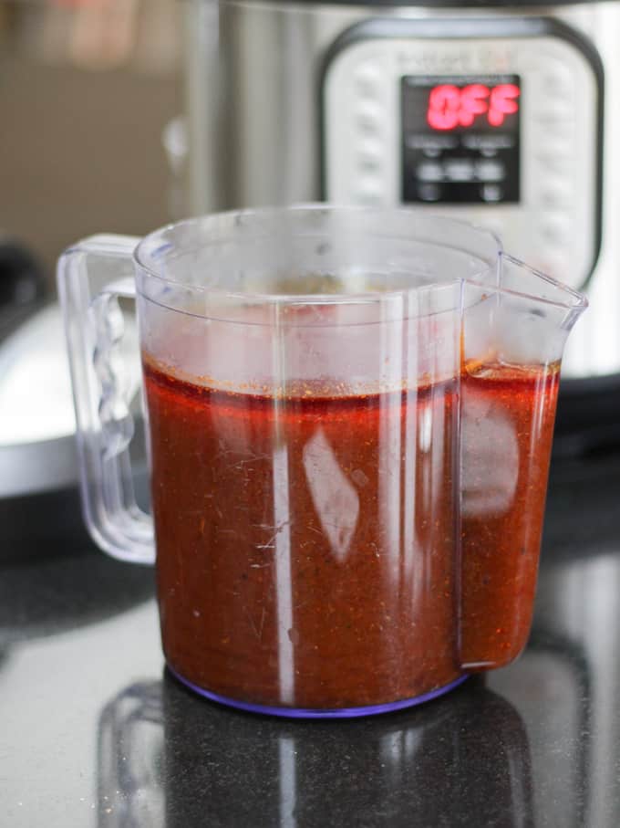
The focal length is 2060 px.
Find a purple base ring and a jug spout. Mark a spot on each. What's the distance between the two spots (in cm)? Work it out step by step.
Purple base ring: at (317, 711), depth ≈ 64.0 cm
Jug spout: at (506, 451), depth ≈ 62.9 cm
Gap across the image ≈ 9.9 cm
Depth gap = 64.0 − 62.9 = 1.1 cm
Total distance = √(gap across the image² + depth gap²) = √(9.9² + 1.1²) = 10.0 cm
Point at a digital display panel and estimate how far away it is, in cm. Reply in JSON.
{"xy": [460, 139], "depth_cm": 77.7}
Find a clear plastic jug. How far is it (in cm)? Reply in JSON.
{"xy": [325, 445], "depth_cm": 60.5}
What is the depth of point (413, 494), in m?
0.620
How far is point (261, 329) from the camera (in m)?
0.604
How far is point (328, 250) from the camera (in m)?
0.694
